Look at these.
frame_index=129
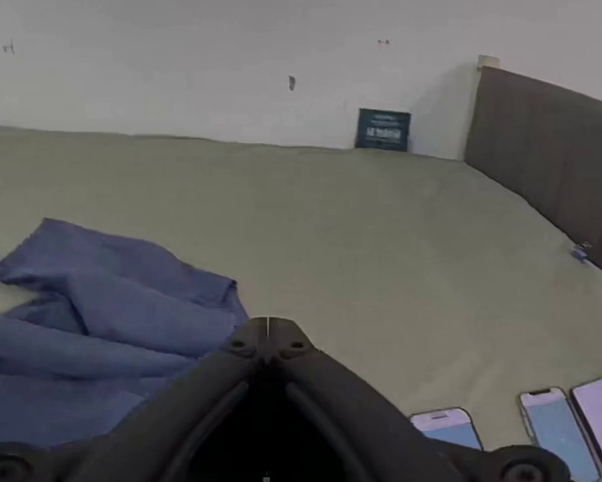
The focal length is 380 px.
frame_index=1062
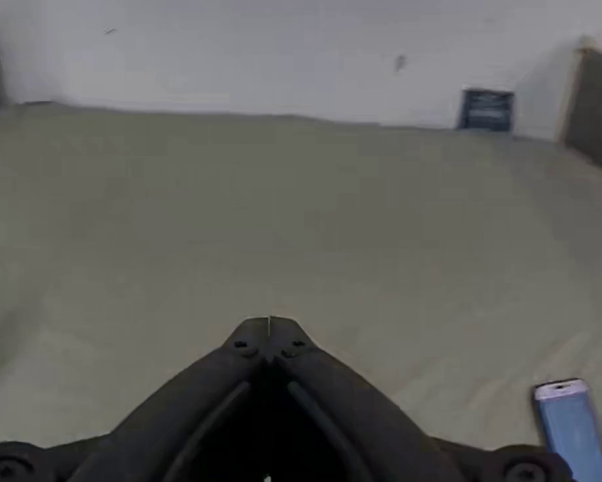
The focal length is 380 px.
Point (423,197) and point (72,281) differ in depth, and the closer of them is point (72,281).
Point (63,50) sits 106 centimetres from the camera.
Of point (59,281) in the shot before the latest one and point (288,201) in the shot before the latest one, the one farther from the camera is point (288,201) in the shot before the latest one.
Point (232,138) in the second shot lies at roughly 90 centimetres from the camera.
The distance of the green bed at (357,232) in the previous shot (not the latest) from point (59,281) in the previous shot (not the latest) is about 49 centimetres.
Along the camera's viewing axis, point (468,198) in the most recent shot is 68 centimetres out.
